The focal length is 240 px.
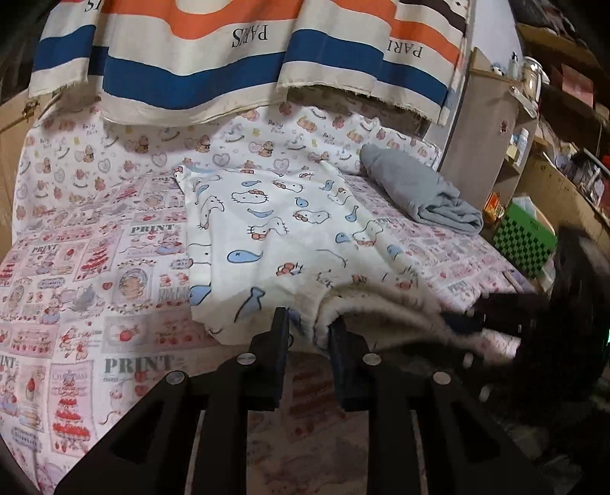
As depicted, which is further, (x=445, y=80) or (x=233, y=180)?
(x=445, y=80)

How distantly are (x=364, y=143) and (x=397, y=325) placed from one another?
503 mm

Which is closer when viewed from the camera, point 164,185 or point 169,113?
point 169,113

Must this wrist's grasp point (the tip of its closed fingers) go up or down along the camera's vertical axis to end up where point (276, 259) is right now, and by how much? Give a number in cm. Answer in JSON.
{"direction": "up", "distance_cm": 2.9}

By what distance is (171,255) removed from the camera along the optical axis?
0.20m

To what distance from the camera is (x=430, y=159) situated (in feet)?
2.02

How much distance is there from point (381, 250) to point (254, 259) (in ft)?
0.46

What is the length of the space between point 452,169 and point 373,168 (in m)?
0.34

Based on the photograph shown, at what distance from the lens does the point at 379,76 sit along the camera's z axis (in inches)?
16.94

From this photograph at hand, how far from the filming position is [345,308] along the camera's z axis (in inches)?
4.20

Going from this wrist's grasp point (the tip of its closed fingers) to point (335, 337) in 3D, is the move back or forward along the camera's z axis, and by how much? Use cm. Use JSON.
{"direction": "back", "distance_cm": 4.0}

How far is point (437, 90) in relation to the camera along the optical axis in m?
0.41

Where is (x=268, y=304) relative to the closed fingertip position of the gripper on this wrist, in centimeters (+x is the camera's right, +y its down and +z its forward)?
(-2.5, 0.3, 3.5)

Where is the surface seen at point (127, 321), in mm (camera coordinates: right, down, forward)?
(-130, 50, 130)

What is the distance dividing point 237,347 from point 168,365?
49 millimetres

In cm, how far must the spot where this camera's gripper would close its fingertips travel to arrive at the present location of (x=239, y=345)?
5.2

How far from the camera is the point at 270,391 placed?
2.55 inches

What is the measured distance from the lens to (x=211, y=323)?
0.494 ft

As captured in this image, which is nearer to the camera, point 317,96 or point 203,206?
point 203,206

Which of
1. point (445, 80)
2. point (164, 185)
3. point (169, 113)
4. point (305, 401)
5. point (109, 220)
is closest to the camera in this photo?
point (305, 401)

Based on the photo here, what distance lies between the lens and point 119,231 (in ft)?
0.67

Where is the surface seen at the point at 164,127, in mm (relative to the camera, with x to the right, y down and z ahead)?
(-255, -230, 328)

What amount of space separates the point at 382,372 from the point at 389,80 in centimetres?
62.0

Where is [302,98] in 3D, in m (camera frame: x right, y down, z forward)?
(-0.003, -0.381, 0.488)

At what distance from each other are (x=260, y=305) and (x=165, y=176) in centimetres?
32.4

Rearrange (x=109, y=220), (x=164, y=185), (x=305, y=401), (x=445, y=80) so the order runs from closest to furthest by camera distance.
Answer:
(x=305, y=401) < (x=109, y=220) < (x=164, y=185) < (x=445, y=80)

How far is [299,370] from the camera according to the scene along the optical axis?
0.14 m
